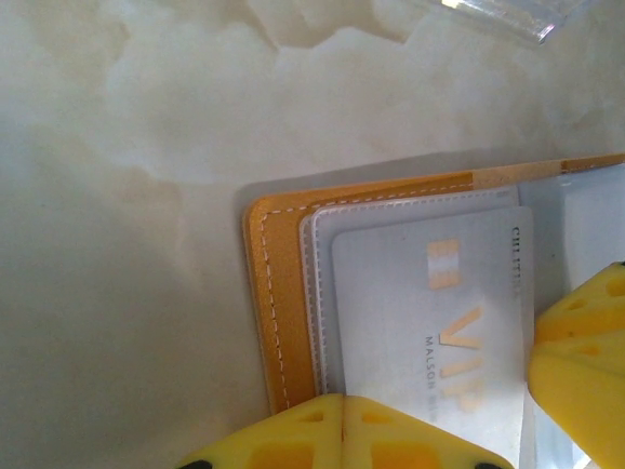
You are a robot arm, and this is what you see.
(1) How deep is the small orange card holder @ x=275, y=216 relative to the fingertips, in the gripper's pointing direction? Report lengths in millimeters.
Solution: 9 millimeters
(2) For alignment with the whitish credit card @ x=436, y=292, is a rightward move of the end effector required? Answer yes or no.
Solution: yes
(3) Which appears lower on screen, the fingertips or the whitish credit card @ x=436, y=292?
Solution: the fingertips
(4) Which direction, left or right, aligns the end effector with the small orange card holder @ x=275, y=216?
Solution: left
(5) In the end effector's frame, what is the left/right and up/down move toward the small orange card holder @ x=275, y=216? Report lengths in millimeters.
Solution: 13 millimeters left, 44 millimeters up
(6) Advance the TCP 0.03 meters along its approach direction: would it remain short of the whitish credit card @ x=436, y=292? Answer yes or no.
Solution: no
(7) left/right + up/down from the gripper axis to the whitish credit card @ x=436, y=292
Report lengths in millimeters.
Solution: 22 millimeters right, 22 millimeters up
